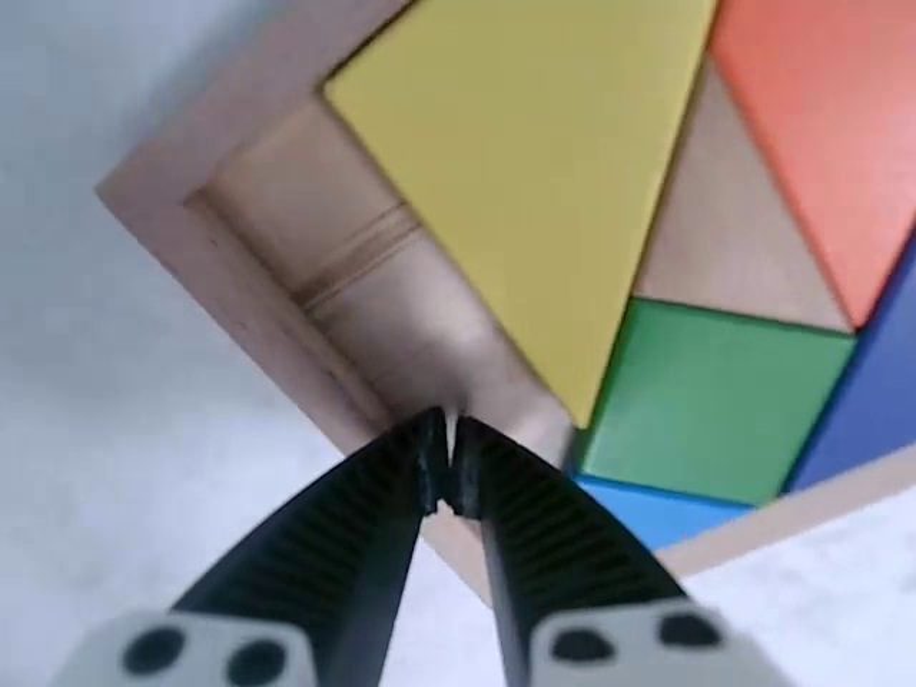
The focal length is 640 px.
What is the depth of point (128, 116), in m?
0.113
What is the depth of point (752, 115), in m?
0.120
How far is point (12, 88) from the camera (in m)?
0.111
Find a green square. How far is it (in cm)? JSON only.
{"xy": [714, 394], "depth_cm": 14.5}
